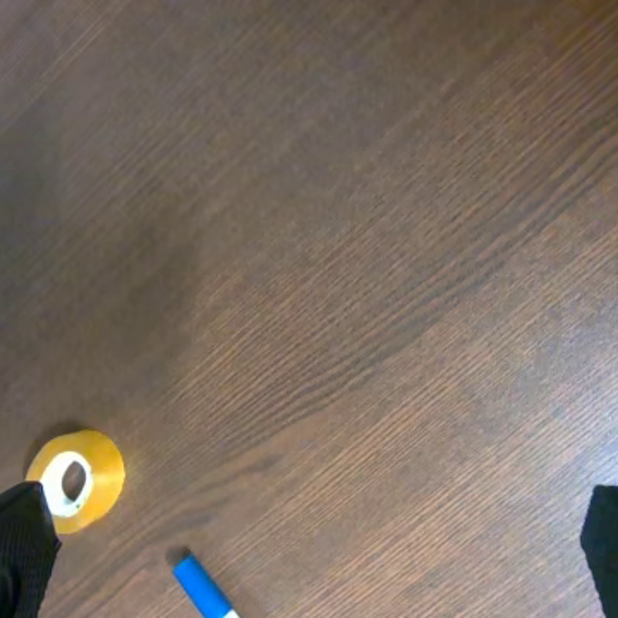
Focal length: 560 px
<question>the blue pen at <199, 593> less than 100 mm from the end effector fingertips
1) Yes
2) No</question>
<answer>2)</answer>
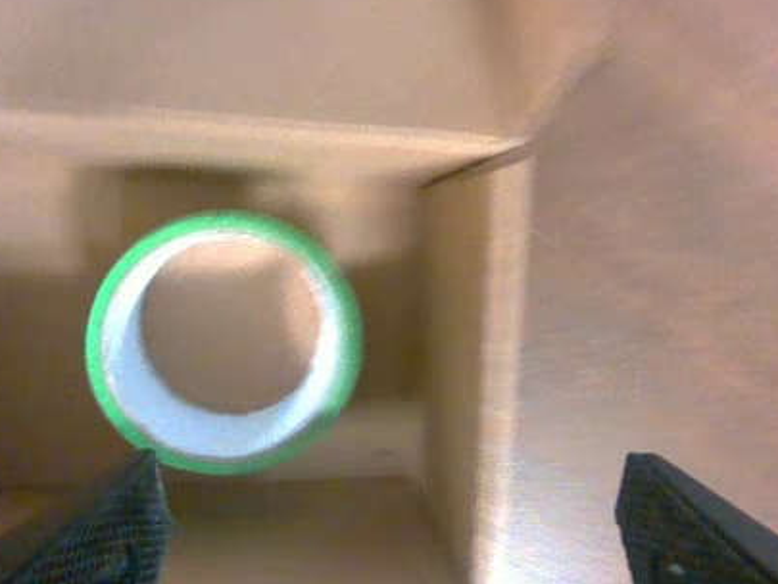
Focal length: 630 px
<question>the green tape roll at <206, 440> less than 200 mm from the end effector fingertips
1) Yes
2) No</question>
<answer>1)</answer>
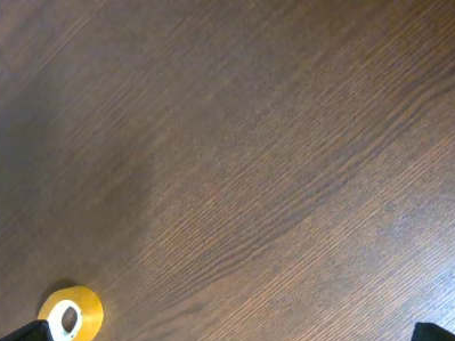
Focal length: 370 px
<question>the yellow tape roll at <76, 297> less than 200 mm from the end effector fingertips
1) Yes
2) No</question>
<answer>2)</answer>
